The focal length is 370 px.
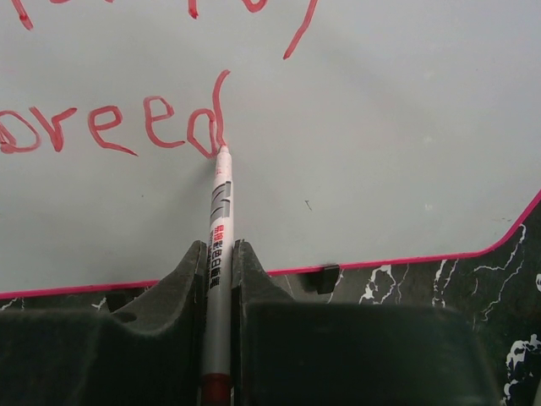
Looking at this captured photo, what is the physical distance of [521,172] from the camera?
26.4 cm

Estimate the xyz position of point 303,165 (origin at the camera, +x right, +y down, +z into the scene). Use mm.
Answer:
(19, -22, 217)

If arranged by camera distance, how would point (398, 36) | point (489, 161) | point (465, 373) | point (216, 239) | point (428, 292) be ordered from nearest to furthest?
point (465, 373) < point (216, 239) < point (398, 36) < point (489, 161) < point (428, 292)

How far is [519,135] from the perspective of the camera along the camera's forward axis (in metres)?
0.240

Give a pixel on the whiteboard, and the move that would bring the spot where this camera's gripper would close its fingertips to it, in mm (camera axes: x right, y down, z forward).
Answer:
(390, 128), offset (87, -62, 66)

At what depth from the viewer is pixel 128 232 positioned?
221mm

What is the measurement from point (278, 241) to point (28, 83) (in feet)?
0.565

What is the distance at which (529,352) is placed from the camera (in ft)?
1.162

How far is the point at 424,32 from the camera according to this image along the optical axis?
181 mm

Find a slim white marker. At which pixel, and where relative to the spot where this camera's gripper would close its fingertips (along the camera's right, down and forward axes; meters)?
[221,211], offset (-0.002, -0.015, 0.008)

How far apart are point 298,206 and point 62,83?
149 millimetres

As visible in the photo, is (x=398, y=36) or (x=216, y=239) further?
(x=398, y=36)

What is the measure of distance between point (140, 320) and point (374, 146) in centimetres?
18.2

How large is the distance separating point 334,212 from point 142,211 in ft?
0.408

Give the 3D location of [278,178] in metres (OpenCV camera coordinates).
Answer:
(0.004, -0.015, 0.220)

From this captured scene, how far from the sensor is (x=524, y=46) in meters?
0.198

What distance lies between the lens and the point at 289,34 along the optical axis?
167 mm

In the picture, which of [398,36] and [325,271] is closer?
[398,36]

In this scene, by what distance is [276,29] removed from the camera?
164 millimetres
